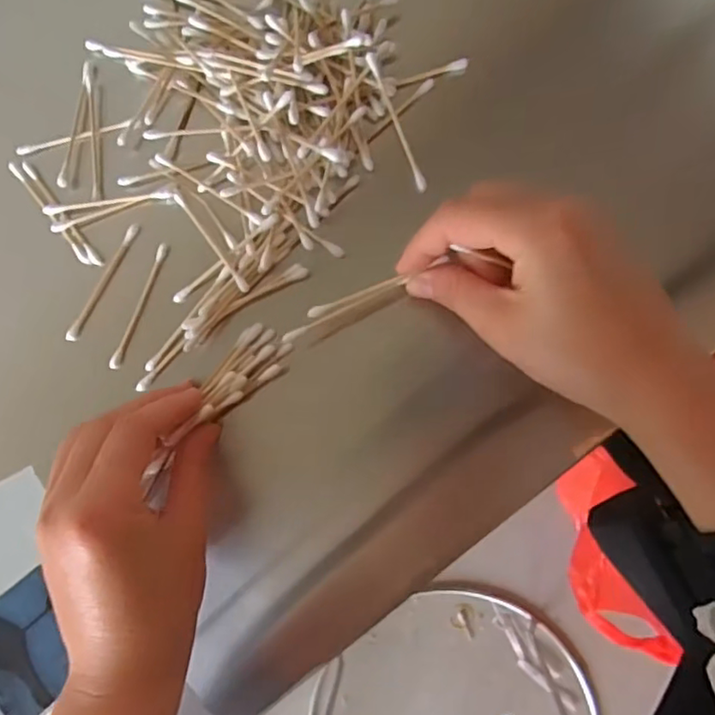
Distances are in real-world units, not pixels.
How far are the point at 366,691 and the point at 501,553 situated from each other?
0.803 feet

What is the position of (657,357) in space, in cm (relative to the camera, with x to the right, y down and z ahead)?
(11.1, 0.0, 22.4)

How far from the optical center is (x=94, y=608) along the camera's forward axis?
250 mm

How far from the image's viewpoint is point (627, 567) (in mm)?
265

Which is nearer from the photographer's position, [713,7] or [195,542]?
[195,542]

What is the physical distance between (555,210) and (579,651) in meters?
0.681

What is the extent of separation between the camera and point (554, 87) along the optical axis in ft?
1.477

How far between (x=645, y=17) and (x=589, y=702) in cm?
71.7

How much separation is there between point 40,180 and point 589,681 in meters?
0.771

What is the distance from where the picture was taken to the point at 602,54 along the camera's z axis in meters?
0.426

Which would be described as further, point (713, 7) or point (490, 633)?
point (490, 633)

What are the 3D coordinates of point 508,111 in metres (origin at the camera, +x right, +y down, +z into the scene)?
(0.118, -0.192, 0.471)

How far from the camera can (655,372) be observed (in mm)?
226

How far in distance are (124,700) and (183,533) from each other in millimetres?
68

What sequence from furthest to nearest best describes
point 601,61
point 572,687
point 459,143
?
point 572,687, point 459,143, point 601,61

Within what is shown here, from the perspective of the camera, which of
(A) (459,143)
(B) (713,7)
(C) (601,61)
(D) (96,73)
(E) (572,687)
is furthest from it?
(E) (572,687)

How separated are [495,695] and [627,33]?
71.1 centimetres

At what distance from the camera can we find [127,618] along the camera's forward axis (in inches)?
9.80

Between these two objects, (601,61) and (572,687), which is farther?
(572,687)

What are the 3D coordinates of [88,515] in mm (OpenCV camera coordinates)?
(-106, 63, 239)

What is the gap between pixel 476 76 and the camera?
46.9 centimetres

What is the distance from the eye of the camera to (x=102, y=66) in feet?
1.124

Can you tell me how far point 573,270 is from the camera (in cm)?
22.4
